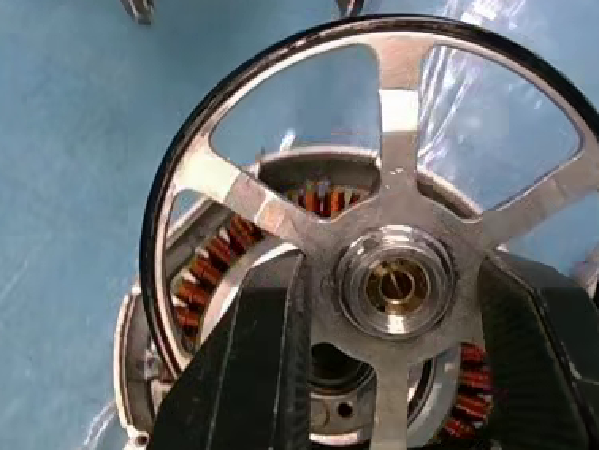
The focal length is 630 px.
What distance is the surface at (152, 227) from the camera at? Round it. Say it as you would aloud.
Ten centimetres
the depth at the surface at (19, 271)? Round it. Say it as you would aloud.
Nineteen centimetres
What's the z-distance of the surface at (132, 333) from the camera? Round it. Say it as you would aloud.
Sixteen centimetres
